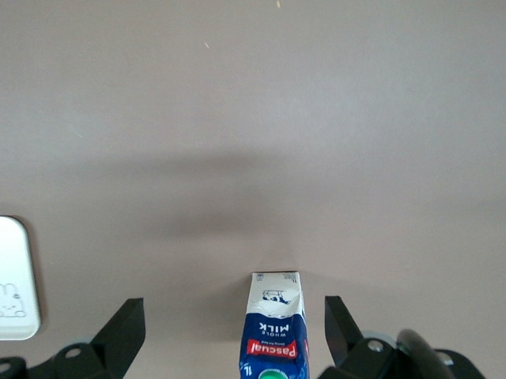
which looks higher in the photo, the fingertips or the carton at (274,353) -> In the photo, the fingertips appear higher than the carton at (274,353).
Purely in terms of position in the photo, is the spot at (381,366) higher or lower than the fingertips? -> The spot at (381,366) is lower in the photo.
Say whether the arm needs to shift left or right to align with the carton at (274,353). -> Right, judging by the image.
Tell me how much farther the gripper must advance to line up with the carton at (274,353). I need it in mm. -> 148 millimetres or so.
